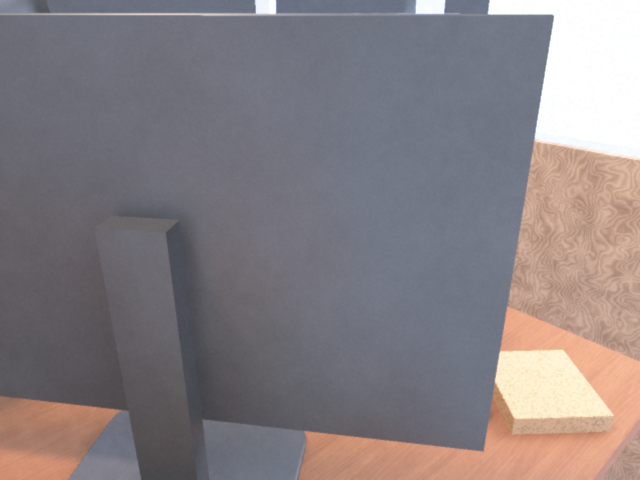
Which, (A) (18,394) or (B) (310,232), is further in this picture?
(A) (18,394)

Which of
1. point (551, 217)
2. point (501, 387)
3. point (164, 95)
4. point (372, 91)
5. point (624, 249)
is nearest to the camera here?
point (372, 91)

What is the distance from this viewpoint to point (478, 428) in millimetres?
440

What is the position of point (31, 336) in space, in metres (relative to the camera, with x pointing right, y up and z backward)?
(-0.258, -0.086, -0.476)

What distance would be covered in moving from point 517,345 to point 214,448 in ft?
1.404

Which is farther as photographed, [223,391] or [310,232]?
[223,391]

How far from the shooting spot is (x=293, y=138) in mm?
366

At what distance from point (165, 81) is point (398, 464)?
1.393ft

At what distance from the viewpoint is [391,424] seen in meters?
0.453

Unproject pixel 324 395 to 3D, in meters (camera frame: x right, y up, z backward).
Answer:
(0.004, -0.132, -0.451)

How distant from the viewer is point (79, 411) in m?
0.615

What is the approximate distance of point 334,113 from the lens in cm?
35.5

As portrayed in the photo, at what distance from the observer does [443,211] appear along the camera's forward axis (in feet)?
1.215

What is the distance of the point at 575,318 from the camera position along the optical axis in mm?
999

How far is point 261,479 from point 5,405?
333mm

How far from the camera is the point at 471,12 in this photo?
530.3cm

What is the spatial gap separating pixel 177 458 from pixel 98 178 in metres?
0.253
